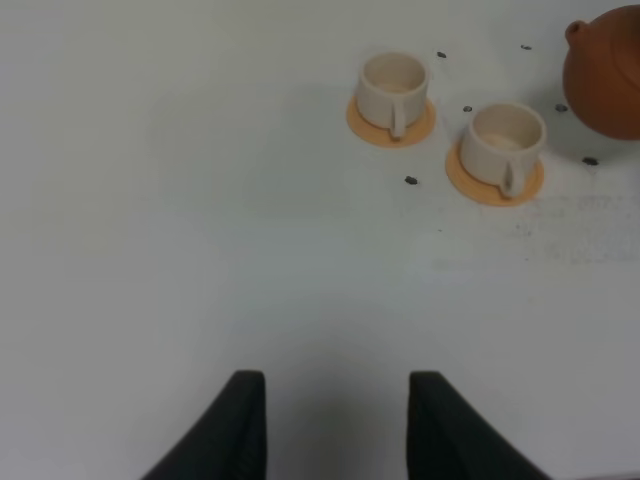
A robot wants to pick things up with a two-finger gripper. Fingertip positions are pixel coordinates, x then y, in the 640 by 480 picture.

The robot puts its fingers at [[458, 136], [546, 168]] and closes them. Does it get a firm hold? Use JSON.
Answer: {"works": true}

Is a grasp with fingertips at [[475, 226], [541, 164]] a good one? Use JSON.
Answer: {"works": false, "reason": "finger_hits_object"}

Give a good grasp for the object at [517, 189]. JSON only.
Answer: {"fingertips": [[448, 140], [551, 165]]}

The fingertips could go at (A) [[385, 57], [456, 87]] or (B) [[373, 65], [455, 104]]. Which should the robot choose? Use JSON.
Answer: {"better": "B", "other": "slips"}

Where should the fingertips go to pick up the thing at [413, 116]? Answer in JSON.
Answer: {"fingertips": [[344, 92], [439, 99]]}

